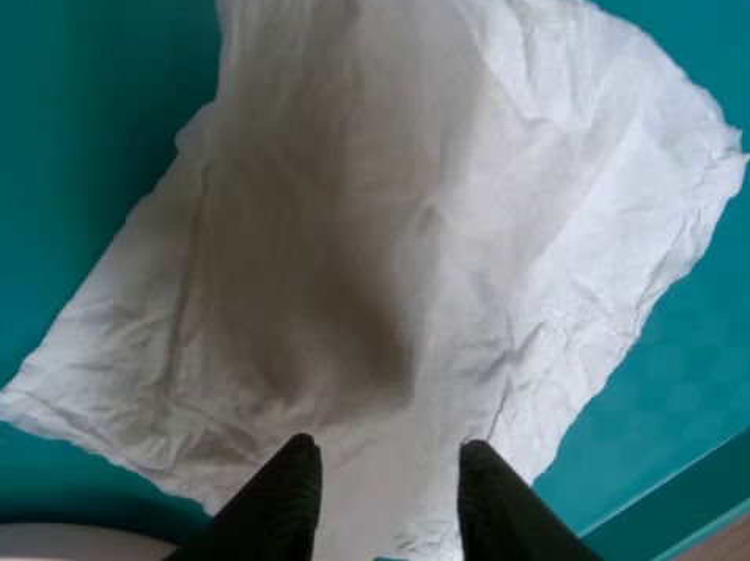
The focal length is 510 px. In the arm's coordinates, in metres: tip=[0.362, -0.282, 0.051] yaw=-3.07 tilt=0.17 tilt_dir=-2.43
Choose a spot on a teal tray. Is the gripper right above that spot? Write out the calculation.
Teal tray: at (49, 87)
Where the gripper would land: (365, 343)
Error right in the picture ≈ -0.068 m
Error up in the picture ≈ 0.066 m
Picture right, in the arm's axes = (cos(yaw), sin(yaw)) = (cos(-3.07), sin(-3.07)) = (-0.997, -0.072)
Picture up, in the arm's axes = (-sin(yaw), cos(yaw)) = (0.072, -0.997)
Move = error right × picture right + error up × picture up = -0.068 × (-0.997, -0.072) + 0.066 × (0.072, -0.997) = (0.073, -0.061) m
Target = tip + move = (0.362, -0.282) + (0.073, -0.061) = (0.435, -0.343) m
Distance to move = √(0.073² + (-0.061)²) = 0.095 m
Lined up (within 0.02 m)? 0.095 ≥ 0.02, so no
